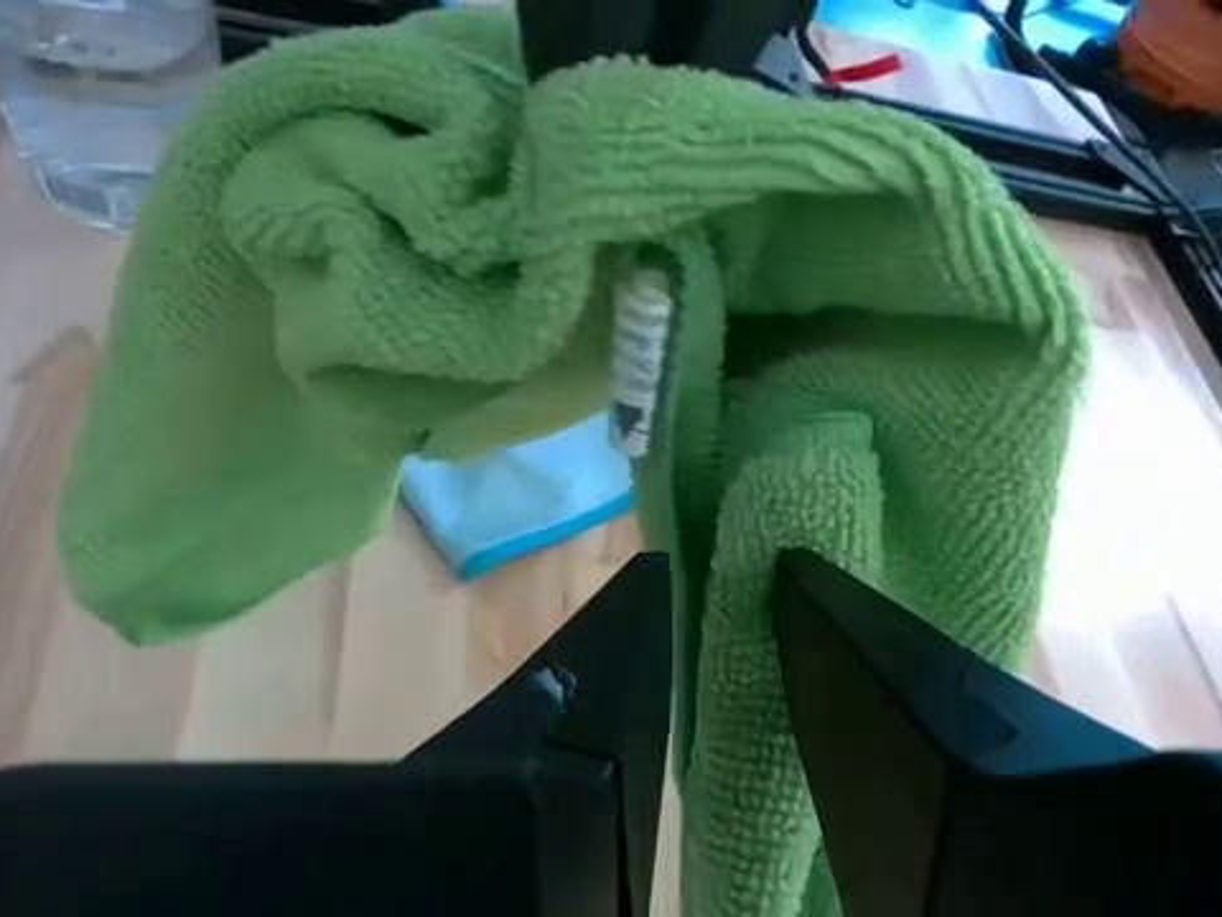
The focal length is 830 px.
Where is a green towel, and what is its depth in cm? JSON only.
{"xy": [406, 207], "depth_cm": 10.3}
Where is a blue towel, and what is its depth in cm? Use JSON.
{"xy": [502, 505], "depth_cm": 33.9}
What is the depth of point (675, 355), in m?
0.105
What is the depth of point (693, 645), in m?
0.115
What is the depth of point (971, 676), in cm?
7.2
